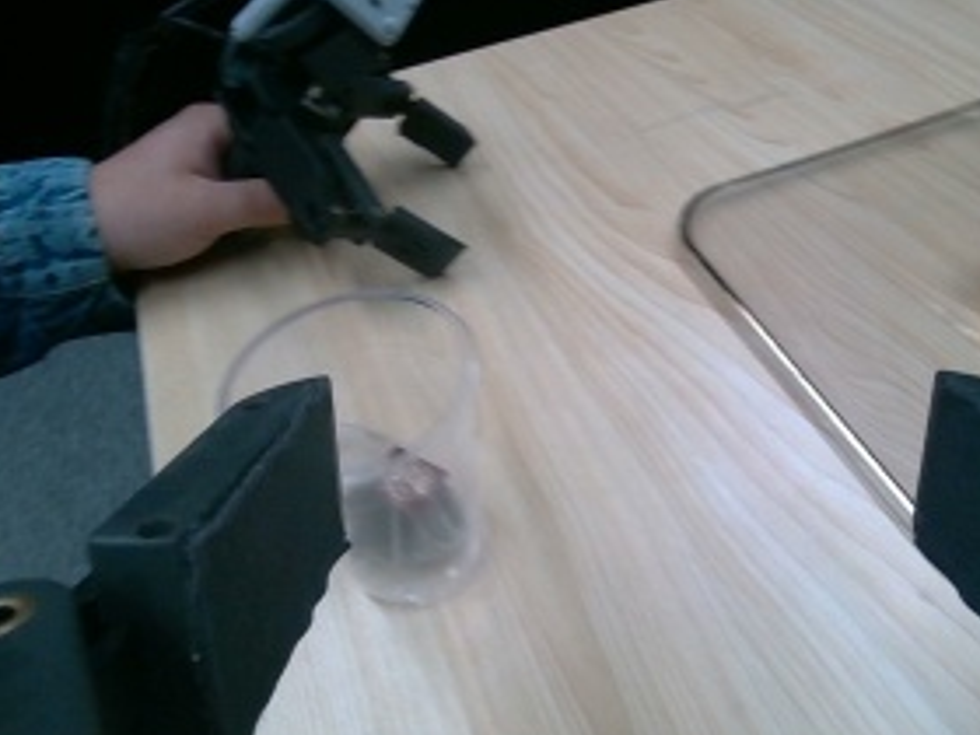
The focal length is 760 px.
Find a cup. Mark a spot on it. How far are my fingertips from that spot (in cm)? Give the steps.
Where the fingertips would meet: pixel (622, 404), depth ≈ 11.2 cm
Cup: pixel (432, 530), depth ≈ 24.1 cm
Ahead = object depth - fingertip depth = 24.1 - 11.2 = 12.9 cm
Right of the fingertips ≈ -5.0 cm
Down from the fingertips ≈ 4.8 cm
Distance = sqrt(ahead^2 + right^2 + down^2) = sqrt(12.9^2 + (-5.0)^2 + 4.8^2) = 14.6 cm
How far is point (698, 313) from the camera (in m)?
0.345
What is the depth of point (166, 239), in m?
0.354
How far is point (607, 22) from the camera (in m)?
0.550
